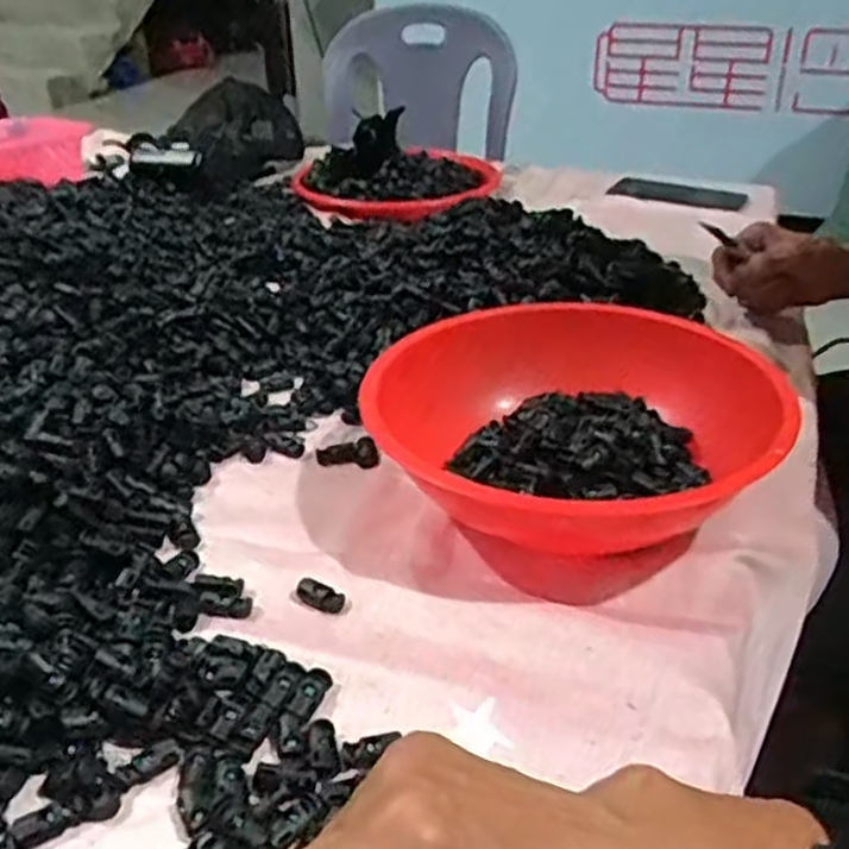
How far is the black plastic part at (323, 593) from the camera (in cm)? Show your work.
Edge pixels: (296, 585), (344, 607)
Actual size ≈ 2.9 cm
Size in pixels = √((344 - 296)² + (607 - 585)²) = 53 px
Focal length ≈ 910 px
Distance = focal length × actual size / size in pixels = 910 × 2.9 / 53 = 49.8 cm
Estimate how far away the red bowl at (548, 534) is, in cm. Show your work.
Edge pixels: (361, 424), (801, 424)
Actual size ≈ 27.4 cm
Size in pixels = 801 - 361 = 440 px
Distance = focal length × actual size / size in pixels = 910 × 27.4 / 440 = 56.7 cm
